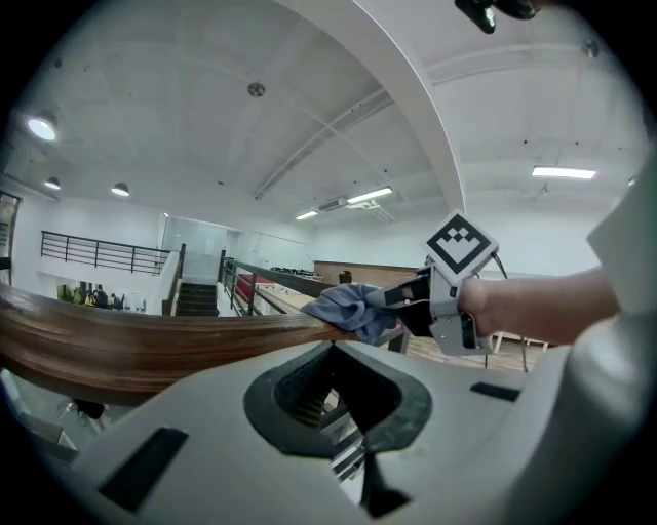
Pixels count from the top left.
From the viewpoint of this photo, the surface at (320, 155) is 301.8 centimetres away.
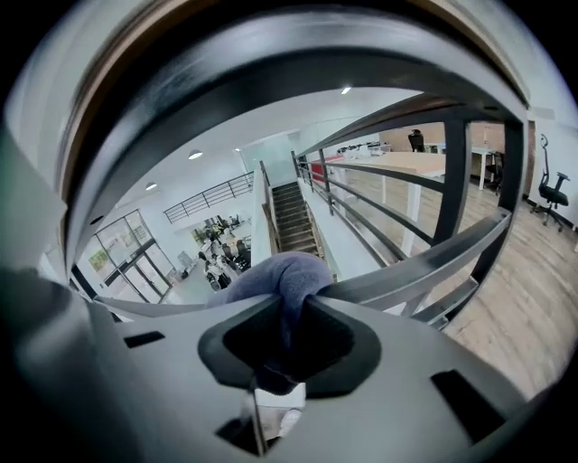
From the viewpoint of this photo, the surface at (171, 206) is 639.6 centimetres away.
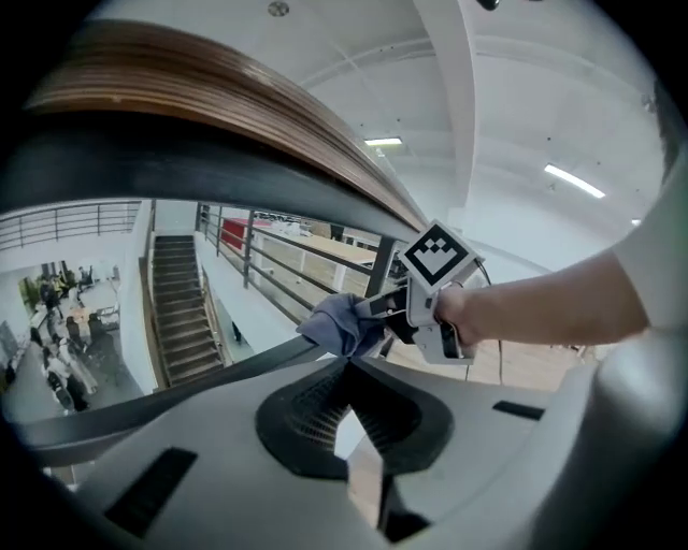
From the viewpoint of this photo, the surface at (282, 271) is 284.6 centimetres away.
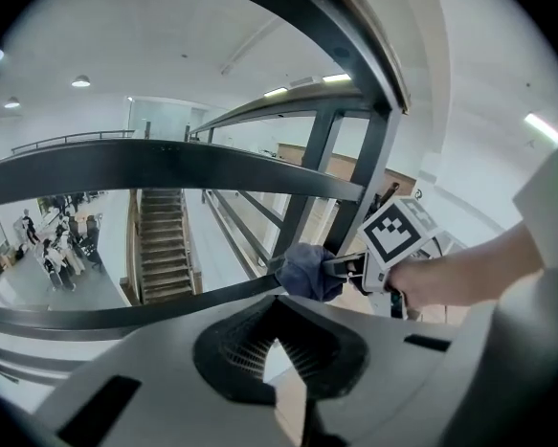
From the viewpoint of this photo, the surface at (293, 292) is 27.1 centimetres away.
